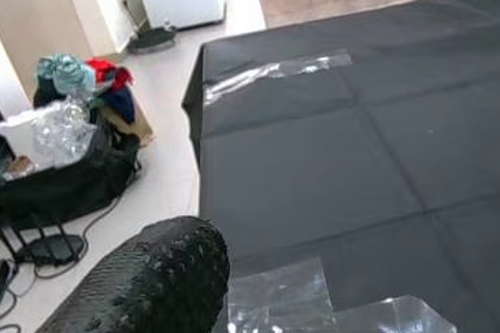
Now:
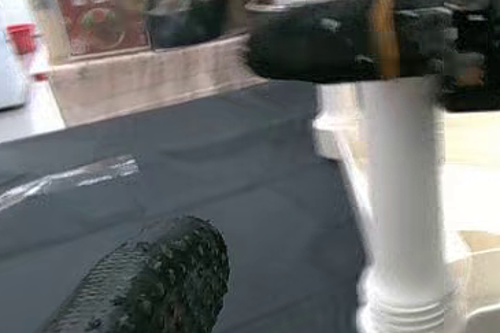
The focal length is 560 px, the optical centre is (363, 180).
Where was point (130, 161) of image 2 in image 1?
[345, 54]
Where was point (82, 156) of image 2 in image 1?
[300, 49]
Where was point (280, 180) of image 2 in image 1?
[492, 79]
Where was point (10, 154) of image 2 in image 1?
[234, 46]
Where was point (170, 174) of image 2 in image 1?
[381, 69]
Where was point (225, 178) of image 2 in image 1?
[435, 75]
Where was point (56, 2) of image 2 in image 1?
out of view
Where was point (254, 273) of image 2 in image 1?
[472, 160]
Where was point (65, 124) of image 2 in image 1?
[268, 30]
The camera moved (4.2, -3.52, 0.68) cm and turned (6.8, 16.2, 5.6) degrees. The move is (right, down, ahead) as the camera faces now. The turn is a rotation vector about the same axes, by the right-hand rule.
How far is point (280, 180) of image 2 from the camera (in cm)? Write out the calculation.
In image 1: (492, 79)
Lens distortion: small
Without the rotation = (492, 79) rotated by (-6.8, -16.2, -5.6) degrees = (324, 144)
Shift in x = 324 - 280 = 44 px
Pixels from centre = 324 - 363 = -39 px
Depth = (focal length × move right - pixels from centre × move ahead) / shift = (560 × 4.2 - (-39) × 0.68) / 44 = (2352 - (-26.52)) / 44 = 2378.52 / 44 = 54.1 cm
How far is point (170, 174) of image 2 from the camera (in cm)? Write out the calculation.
In image 1: (381, 69)
Lens distortion: small
Without the rotation = (381, 69) rotated by (-6.8, -16.2, -5.6) degrees = (213, 141)
Shift in x = 213 - 170 = 43 px
Pixels from centre = 213 - 363 = -150 px
Depth = (focal length × move right - pixels from centre × move ahead) / shift = (560 × 4.2 - (-150) × 0.68) / 43 = (2352 - (-102)) / 43 = 2454 / 43 = 57.1 cm
